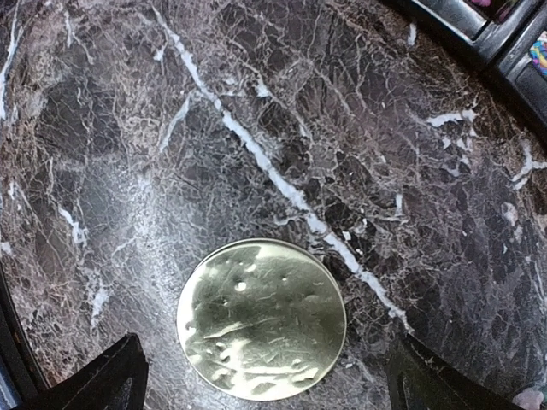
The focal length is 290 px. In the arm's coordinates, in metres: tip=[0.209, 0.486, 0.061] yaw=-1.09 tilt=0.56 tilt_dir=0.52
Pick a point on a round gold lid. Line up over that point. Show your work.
Round gold lid: pixel (261, 316)
Where the gripper would land: (268, 326)
Error right in the image ≈ -0.004 m
Error up in the image ≈ 0.005 m
Image right, in the arm's axes = (cos(yaw), sin(yaw)) = (cos(-1.09), sin(-1.09)) = (0.462, -0.887)
Image up, in the arm's axes = (-sin(yaw), cos(yaw)) = (0.887, 0.462)
Move = error right × image right + error up × image up = -0.004 × (0.462, -0.887) + 0.005 × (0.887, 0.462) = (0.003, 0.006) m
New position = tip + move = (0.209, 0.486) + (0.003, 0.006) = (0.212, 0.492) m
Length of the move = √(0.003² + 0.006²) = 0.007 m
Lined up before the move (within 0.02 m)? 0.007 < 0.02, so yes
